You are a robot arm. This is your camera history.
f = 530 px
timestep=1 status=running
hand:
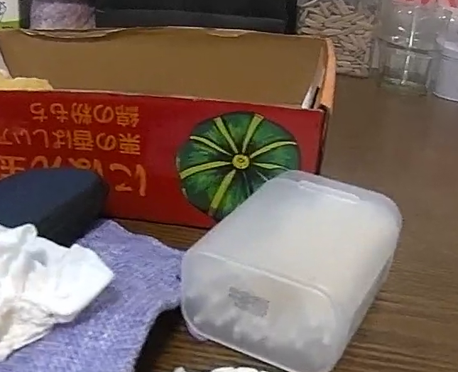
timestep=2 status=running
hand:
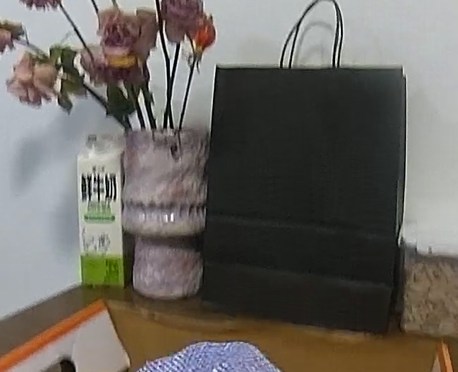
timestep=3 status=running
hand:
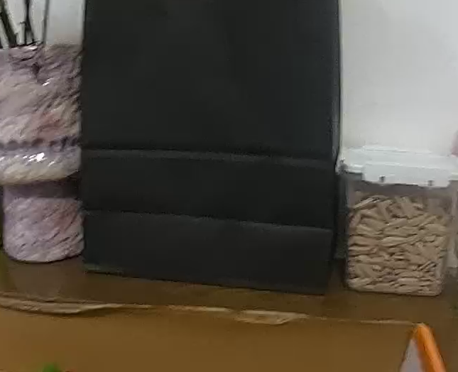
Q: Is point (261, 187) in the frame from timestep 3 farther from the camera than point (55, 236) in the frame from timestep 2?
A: Nope
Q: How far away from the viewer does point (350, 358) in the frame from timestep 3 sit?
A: 0.275m
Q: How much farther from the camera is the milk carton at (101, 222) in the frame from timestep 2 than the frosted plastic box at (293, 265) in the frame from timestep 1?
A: 0.606m
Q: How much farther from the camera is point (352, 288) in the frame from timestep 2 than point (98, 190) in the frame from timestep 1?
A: 0.391m
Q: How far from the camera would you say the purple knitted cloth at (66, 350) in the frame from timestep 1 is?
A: 0.142m
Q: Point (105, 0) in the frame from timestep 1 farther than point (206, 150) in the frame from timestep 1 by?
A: 0.418m
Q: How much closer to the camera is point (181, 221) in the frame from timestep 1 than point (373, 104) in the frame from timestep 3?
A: 0.274m
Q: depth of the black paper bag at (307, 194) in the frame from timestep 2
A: 0.648m
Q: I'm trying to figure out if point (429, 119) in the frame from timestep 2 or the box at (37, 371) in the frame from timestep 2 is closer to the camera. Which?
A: The box at (37, 371) in the frame from timestep 2
